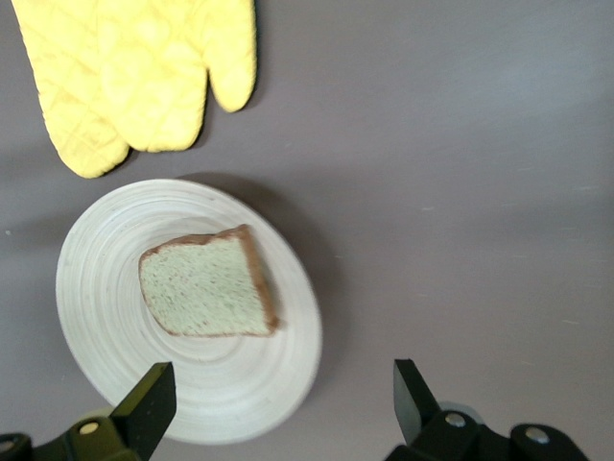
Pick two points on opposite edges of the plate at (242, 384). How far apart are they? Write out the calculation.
True size: about 29.8 cm
Opposite edges: (66, 240), (313, 381)
Apparent size = sqrt((313 - 66)^2 + (381 - 240)^2) = 284 px
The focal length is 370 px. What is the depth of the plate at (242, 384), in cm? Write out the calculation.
Depth = focal length * true size / apparent size = 370 * 29.8 / 284 = 38.8 cm
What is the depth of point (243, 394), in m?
0.408
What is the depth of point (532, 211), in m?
0.327
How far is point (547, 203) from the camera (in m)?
0.323
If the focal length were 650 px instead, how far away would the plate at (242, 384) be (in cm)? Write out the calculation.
Depth = focal length * true size / apparent size = 650 * 29.8 / 284 = 68.2 cm
